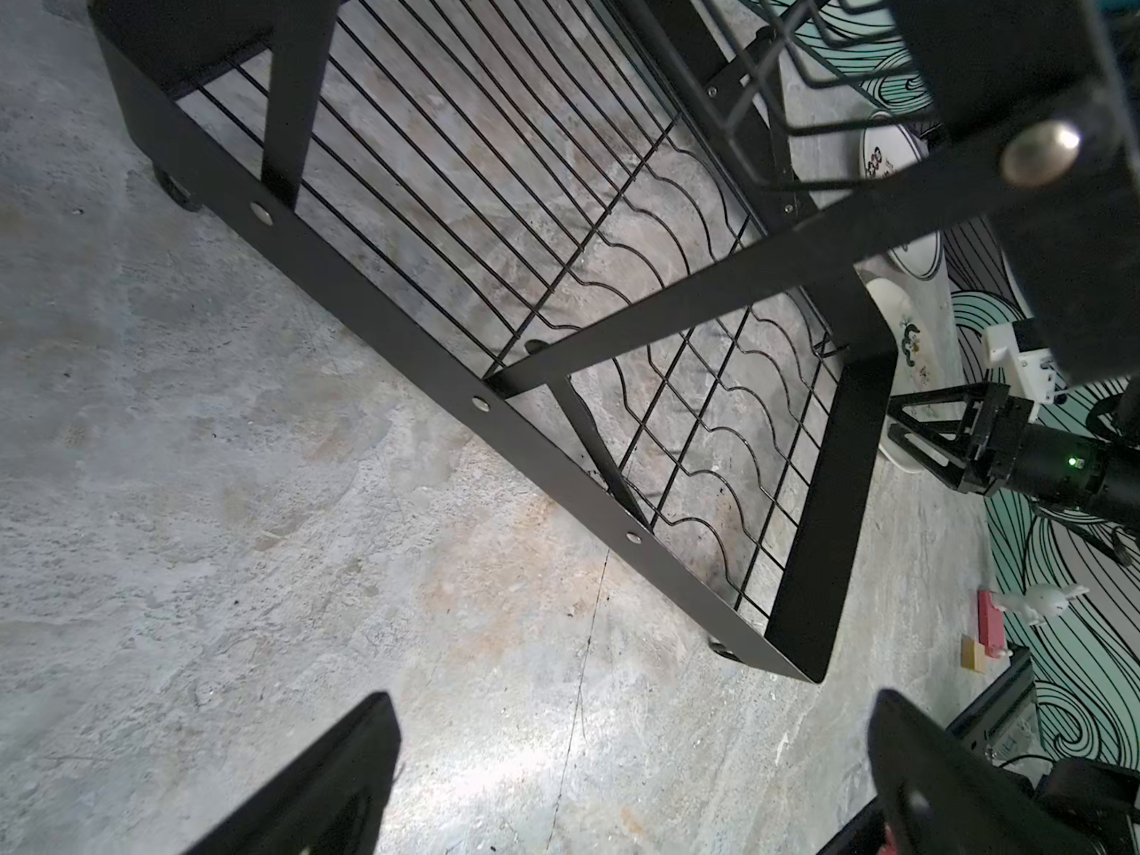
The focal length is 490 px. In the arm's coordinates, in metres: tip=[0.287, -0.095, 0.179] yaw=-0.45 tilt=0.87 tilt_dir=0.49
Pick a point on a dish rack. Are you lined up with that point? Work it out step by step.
Dish rack: at (505, 162)
Going straight down, the gripper lands at: (417, 611)
Offset right in the picture ≈ 0.026 m
Offset up in the picture ≈ 0.231 m
Picture right, in the arm's axes = (cos(yaw), sin(yaw)) = (cos(-0.45), sin(-0.45)) = (0.900, -0.435)
Picture up, in the arm's axes = (-sin(yaw), cos(yaw)) = (0.435, 0.900)
Move = offset right × picture right + offset up × picture up = 0.026 × (0.900, -0.435) + 0.231 × (0.435, 0.900) = (0.124, 0.197) m
Goal = tip + move = (0.287, -0.095) + (0.124, 0.197) = (0.411, 0.102) m
Length of the move = √(0.124² + 0.197²) = 0.233 m
Lined up (within 0.02 m)? 0.233 ≥ 0.02, so no
